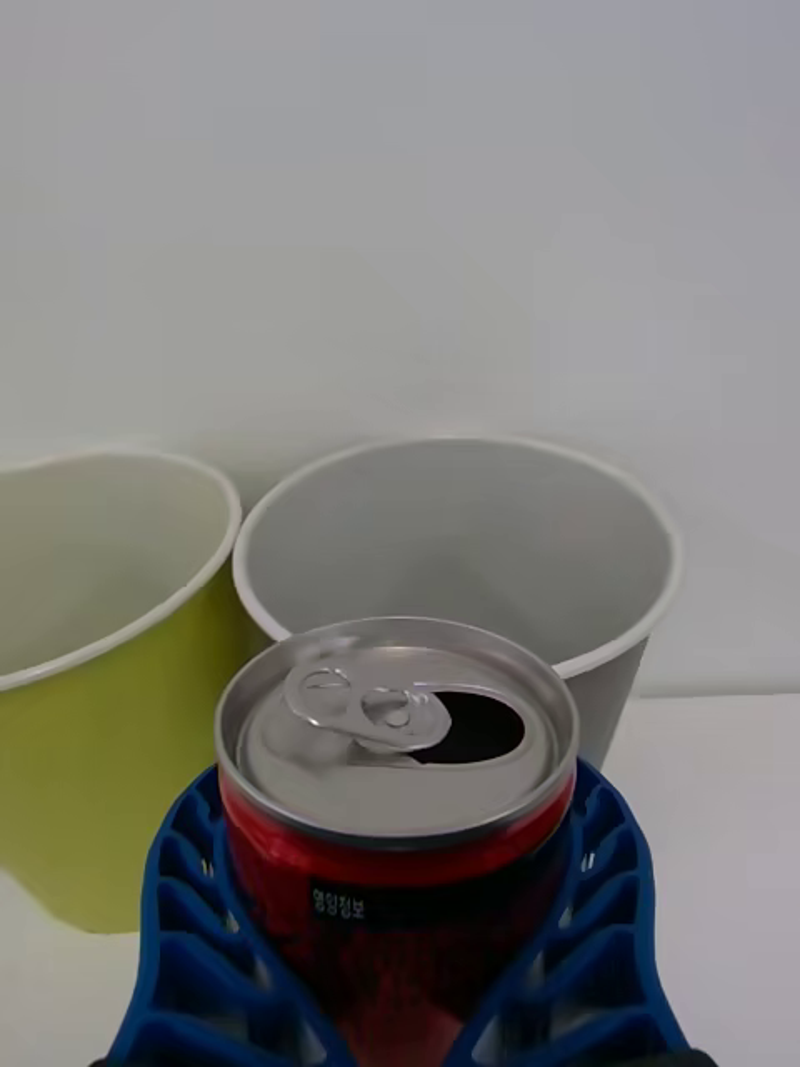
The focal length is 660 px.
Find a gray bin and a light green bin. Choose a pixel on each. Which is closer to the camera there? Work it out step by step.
Gray bin: pixel (484, 534), depth ≈ 41.6 cm
Light green bin: pixel (99, 719), depth ≈ 27.7 cm
Compare the depths: 27.7 < 41.6
Closer: light green bin
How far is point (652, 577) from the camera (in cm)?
30.0
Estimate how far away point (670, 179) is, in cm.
32.8
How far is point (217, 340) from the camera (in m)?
0.372
